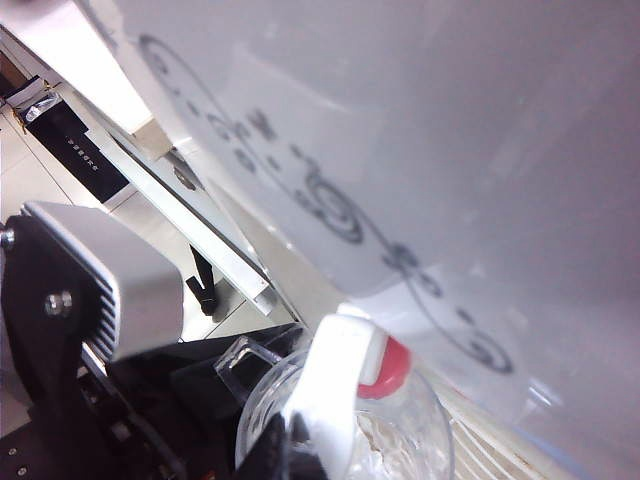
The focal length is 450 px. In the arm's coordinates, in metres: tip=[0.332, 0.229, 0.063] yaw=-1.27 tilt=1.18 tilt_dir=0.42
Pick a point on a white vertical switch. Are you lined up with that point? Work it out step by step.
White vertical switch: at (335, 385)
Where the gripper would land if it went straight down: (287, 418)
Error right in the picture ≈ 0.010 m
Error up in the picture ≈ 0.006 m
Picture right, in the arm's axes = (cos(yaw), sin(yaw)) = (cos(-1.27), sin(-1.27)) = (0.296, -0.955)
Picture up, in the arm's axes = (-sin(yaw), cos(yaw)) = (0.955, 0.296)
Move = error right × picture right + error up × picture up = 0.010 × (0.296, -0.955) + 0.006 × (0.955, 0.296) = (0.009, -0.008) m
New position = tip + move = (0.332, 0.229) + (0.009, -0.008) = (0.341, 0.221) m
Distance to move = √(0.009² + (-0.008)²) = 0.012 m
Lined up (within 0.02 m)? 0.012 < 0.02, so yes
